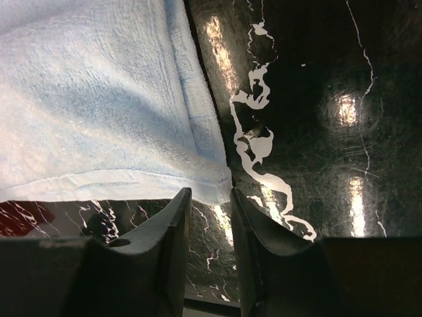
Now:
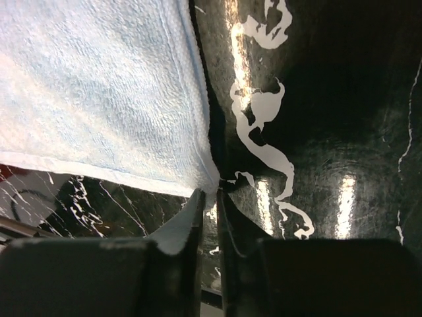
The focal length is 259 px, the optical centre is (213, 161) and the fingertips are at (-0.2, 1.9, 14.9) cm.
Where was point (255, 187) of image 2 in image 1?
[263, 206]
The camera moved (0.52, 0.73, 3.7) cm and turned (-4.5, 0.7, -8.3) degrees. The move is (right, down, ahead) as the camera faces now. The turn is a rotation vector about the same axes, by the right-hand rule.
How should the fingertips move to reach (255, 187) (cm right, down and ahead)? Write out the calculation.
In image 1: (263, 206)
Lens distortion: small
Without the rotation = (263, 206) rotated by (4.5, -0.7, 8.3) degrees = (254, 192)
Shift in y = 192 − 187 = 5 px, too small to triangulate
Estimated depth ≈ 14.0 cm
Right of the camera = (x − centre x) × depth ÷ focal length = (255 − 213) × 14.0 ÷ 259 = 2.3 cm
Down from the camera = (y − centre y) × depth ÷ focal length = (187 − 161) × 14.0 ÷ 259 = 1.4 cm
From the fingertips = (right, down, depth) − fingertips = (2.3, 1.4, 14.0) − (-0.2, 1.9, 14.9) = (2.5, -0.5, -0.9) cm
Between the fingers? maybe
